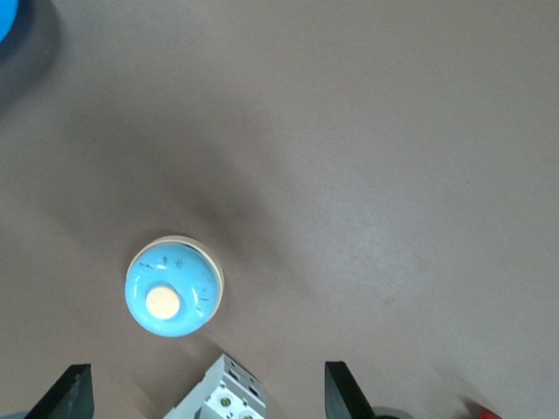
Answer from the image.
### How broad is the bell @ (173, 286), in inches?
The estimated width of the bell @ (173, 286) is 2.3in.

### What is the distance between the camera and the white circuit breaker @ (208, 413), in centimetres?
The z-distance from the camera to the white circuit breaker @ (208, 413) is 23.3cm.

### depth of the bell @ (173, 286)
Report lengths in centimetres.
In camera coordinates, the bell @ (173, 286) has a depth of 23.2cm.

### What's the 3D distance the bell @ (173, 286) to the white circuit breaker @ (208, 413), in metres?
The white circuit breaker @ (208, 413) lies at a distance from the bell @ (173, 286) of about 0.078m.

